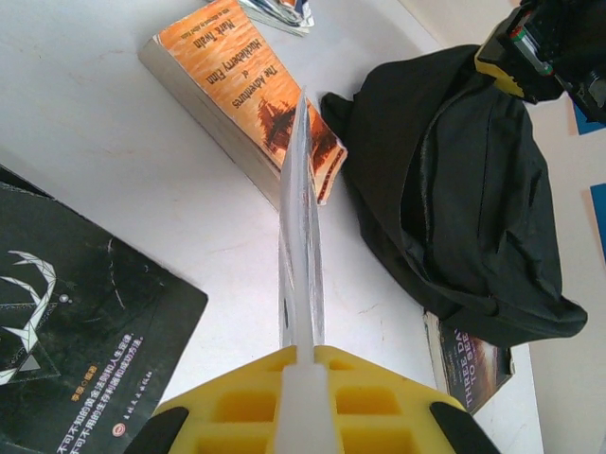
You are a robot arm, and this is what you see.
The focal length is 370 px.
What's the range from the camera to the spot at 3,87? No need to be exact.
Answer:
8 inches
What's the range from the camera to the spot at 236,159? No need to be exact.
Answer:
12 inches
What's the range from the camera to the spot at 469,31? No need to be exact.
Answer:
26 inches
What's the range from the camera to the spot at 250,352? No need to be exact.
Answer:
11 inches
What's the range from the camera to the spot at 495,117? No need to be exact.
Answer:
18 inches
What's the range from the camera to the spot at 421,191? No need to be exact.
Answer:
13 inches
